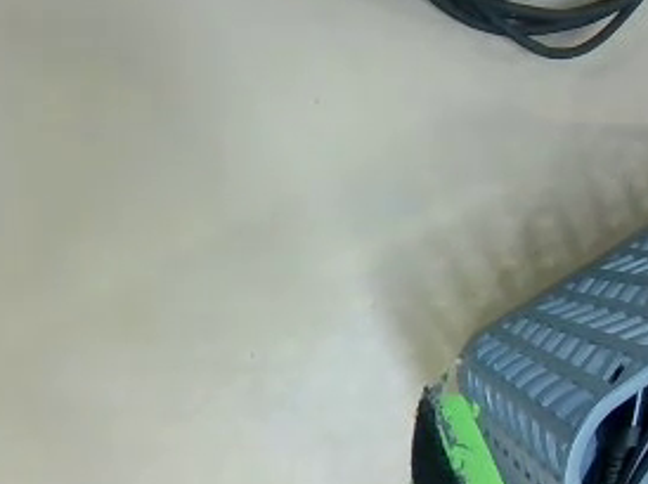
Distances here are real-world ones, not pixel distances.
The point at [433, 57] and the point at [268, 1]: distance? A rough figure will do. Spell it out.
Seven centimetres.
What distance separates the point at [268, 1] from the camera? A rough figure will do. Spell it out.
Thirty-one centimetres.
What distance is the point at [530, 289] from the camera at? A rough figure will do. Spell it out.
Thirty-four centimetres.
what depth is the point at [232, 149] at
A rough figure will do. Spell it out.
Thirty-two centimetres.
